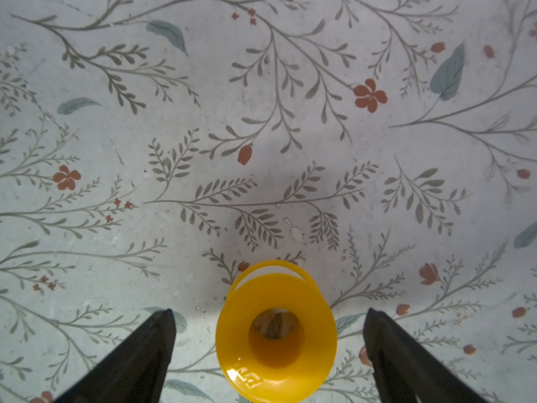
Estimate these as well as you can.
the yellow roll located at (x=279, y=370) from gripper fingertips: 0.026 m
